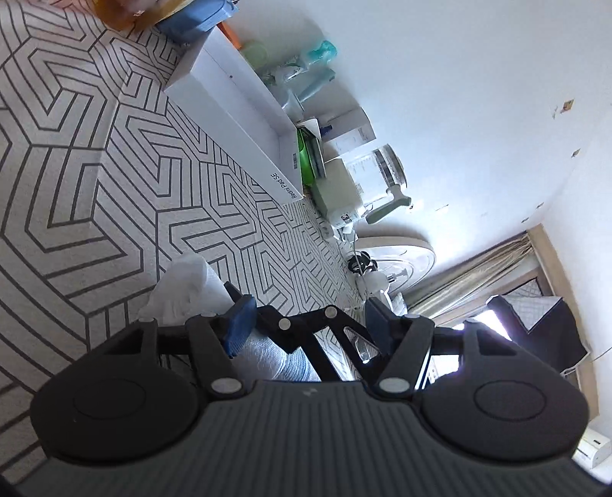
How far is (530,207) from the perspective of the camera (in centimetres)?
189.6

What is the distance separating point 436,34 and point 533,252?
9.853 feet

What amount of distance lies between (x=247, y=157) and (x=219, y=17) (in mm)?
206

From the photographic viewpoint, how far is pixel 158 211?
0.644 ft

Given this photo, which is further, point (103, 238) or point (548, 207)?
point (548, 207)

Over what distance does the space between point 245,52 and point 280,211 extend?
1.055 feet

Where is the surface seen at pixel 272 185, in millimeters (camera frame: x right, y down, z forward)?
(-54, -74, 416)

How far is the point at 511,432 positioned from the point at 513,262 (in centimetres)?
328.3

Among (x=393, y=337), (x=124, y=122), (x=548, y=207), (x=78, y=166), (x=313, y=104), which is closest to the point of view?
(x=393, y=337)

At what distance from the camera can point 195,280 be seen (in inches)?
5.68

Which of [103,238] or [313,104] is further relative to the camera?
[313,104]

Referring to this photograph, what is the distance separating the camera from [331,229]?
642mm

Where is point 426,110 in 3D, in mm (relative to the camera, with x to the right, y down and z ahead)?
(347, -368, 732)

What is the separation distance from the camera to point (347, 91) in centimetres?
62.5

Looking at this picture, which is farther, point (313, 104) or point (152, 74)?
point (313, 104)

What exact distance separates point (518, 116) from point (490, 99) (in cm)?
24.4

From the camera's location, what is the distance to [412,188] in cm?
110.5

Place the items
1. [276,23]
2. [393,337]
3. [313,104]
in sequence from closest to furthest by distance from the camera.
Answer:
[393,337]
[276,23]
[313,104]

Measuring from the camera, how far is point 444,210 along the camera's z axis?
1.400 meters

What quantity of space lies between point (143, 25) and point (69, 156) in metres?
0.218

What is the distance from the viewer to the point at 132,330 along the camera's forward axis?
7.7 centimetres

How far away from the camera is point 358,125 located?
2.157ft

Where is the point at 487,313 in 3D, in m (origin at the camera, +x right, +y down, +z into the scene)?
(1.871, 0.809, 2.488)
